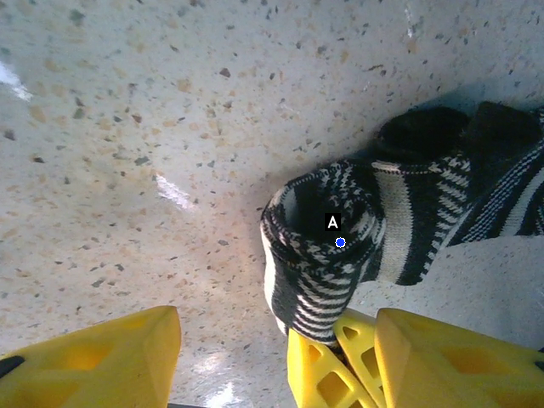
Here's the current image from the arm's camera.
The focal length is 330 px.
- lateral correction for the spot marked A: Right.
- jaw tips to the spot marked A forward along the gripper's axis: 1.6cm.
